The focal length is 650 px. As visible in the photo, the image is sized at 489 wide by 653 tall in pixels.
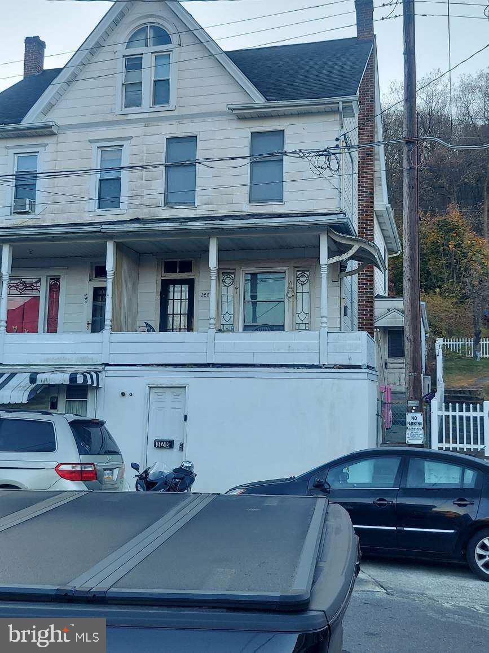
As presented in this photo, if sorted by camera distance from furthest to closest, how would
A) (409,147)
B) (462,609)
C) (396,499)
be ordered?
(409,147)
(396,499)
(462,609)

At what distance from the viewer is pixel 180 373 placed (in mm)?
15195

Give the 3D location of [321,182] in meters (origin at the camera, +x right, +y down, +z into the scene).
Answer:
(1.89, -3.52, 15.88)

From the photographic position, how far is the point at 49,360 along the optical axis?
52.9ft

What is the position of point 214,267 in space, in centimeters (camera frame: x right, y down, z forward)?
(-72, -142, 1567)

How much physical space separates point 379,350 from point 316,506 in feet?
55.7

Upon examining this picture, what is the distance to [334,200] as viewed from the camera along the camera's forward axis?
15703mm

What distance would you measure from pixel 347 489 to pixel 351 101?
10458 mm

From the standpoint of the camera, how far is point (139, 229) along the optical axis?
16109 mm

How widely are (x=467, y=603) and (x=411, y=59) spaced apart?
9819 millimetres

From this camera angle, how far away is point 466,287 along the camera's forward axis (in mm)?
33000

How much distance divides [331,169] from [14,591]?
14.6 m

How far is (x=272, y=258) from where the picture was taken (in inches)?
675

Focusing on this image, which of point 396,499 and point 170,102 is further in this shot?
point 170,102

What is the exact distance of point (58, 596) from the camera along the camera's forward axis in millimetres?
2258

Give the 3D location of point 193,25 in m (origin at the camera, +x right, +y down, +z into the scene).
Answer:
(-1.33, -7.91, 17.05)

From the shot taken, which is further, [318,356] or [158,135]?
[158,135]

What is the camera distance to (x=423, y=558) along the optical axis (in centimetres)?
821

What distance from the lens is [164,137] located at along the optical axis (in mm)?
17188

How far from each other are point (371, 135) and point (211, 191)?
5.90 m

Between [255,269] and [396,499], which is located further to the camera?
[255,269]

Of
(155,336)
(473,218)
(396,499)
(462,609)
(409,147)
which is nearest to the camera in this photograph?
(462,609)

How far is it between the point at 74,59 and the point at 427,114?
35.1 m
